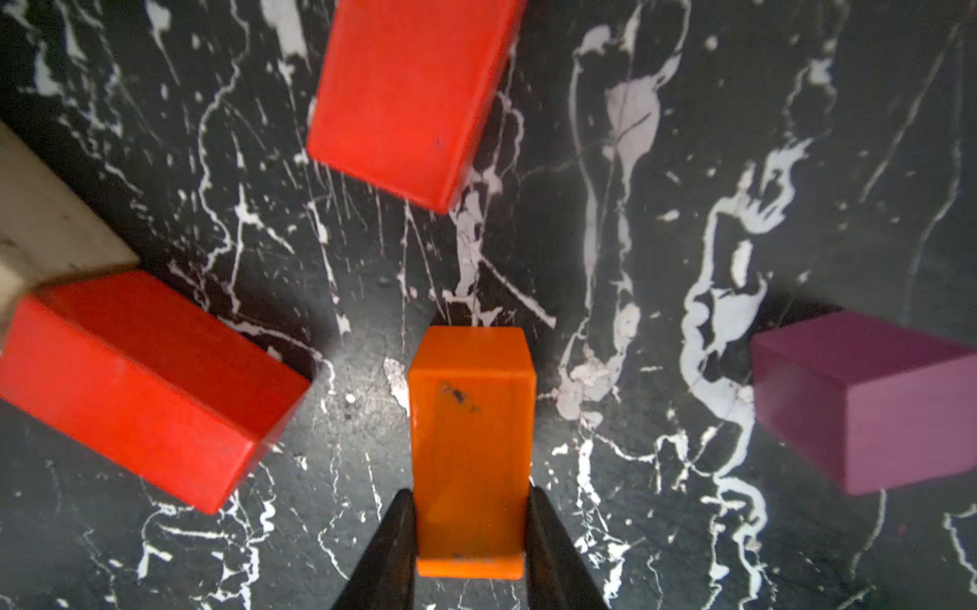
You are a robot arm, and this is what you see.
Q: lateral offset of the purple cube from the gripper fingers? Reply in plain English.
A: Estimate: 8.4 cm to the right.
Q: What three-part shift, in the hand's frame, reaches the small orange block? Reply in plain English.
A: Roughly 0.7 cm to the left, 2.9 cm up and 0.1 cm back.
Q: Gripper frame: the purple cube's up/down offset from the tool axis? Reply in plain English.
A: Moving 3.5 cm up aligns it.
